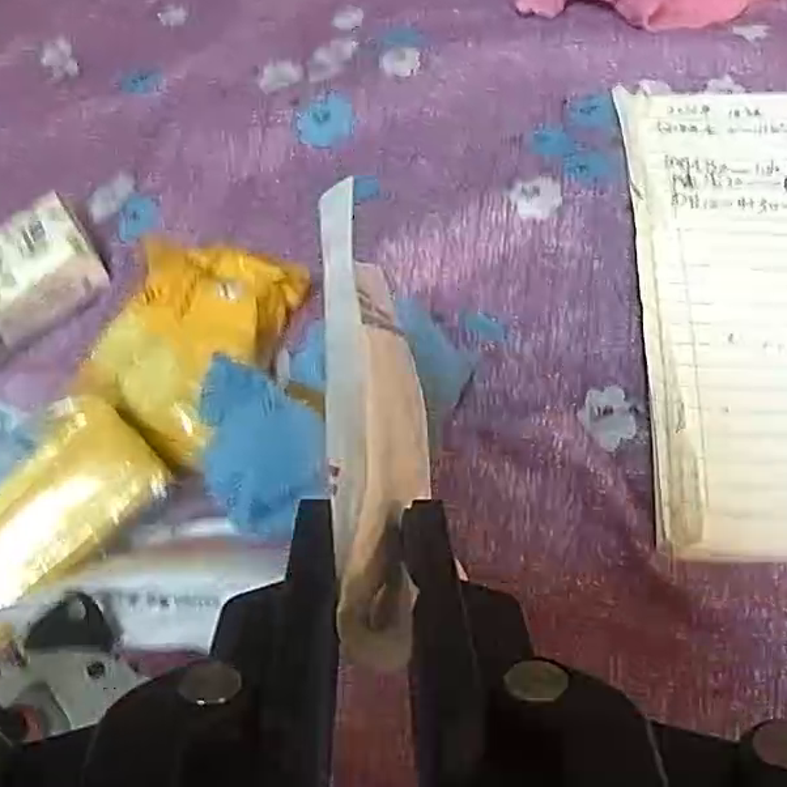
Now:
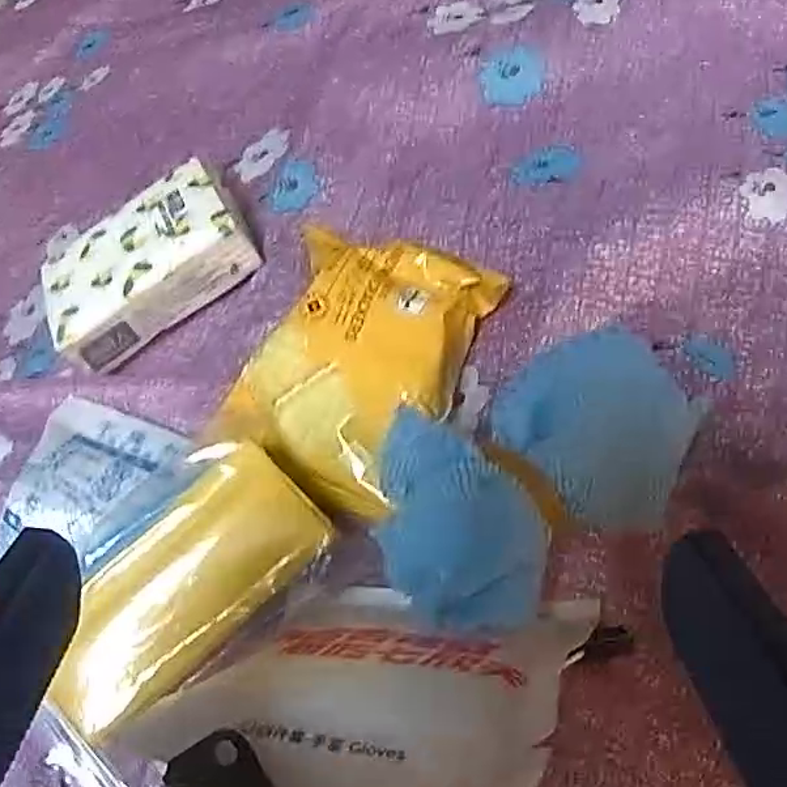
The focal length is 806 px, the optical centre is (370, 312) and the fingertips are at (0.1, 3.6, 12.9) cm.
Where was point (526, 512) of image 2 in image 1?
[320, 437]
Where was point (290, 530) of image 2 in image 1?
[132, 470]
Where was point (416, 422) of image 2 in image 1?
[226, 366]
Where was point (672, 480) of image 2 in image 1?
[447, 416]
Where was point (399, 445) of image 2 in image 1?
[213, 384]
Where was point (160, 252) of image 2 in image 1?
[22, 270]
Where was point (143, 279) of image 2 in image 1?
[9, 291]
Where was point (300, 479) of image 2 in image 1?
[140, 431]
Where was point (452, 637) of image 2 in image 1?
[265, 536]
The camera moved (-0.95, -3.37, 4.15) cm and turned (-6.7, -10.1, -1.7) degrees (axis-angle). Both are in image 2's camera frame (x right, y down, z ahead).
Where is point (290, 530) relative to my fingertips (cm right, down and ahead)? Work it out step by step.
In image 1: (132, 470)
Lens distortion: small
Corrected for the turn = (132, 470) rotated by (6.7, 10.1, 1.7) degrees = (280, 365)
Disparity in y = 365 - 530 = -165 px
Pixels from centre = 365 - 312 = 53 px
Depth = (focal length * move down - pixels from centre * move ahead) / disparity = (806 * (-3.37) - 53 * 4.15) / (-165) = (-2716.22 - 219.95) / (-165) = -2936.17 / (-165) = 17.8 cm
Right of the camera = (x - centre x) * depth / focal length = (290 - 370) * 17.8 / 806 = -1.8 cm
Down from the camera = (y - centre y) * depth / focal length = (530 - 312) * 17.8 / 806 = 4.8 cm
From the fingertips = (right, down, depth) - fingertips = (-1.8, 4.8, 17.8) - (0.1, 3.6, 12.9) = (-1.9, 1.2, 4.9) cm
Would the fingertips close on that exact spot? no
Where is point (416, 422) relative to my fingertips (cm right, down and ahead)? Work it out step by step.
In image 1: (226, 366)
Lens distortion: small
Corrected for the turn = (226, 366) rotated by (6.7, 10.1, 1.7) degrees = (370, 269)
Disparity in y = 269 - 422 = -153 px
Pixels from centre = 269 - 312 = -43 px
Depth = (focal length * move down - pixels from centre * move ahead) / disparity = (806 * (-3.37) - (-43) * 4.15) / (-153) = (-2716.22 - (-178.45)) / (-153) = -2537.77 / (-153) = 16.6 cm
Right of the camera = (x - centre x) * depth / focal length = (416 - 370) * 16.6 / 806 = 0.9 cm
Down from the camera = (y - centre y) * depth / focal length = (422 - 312) * 16.6 / 806 = 2.3 cm
From the fingertips = (right, down, depth) - fingertips = (0.9, 2.3, 16.6) - (0.1, 3.6, 12.9) = (0.8, -1.3, 3.7) cm
Would the fingertips close on that exact spot? no
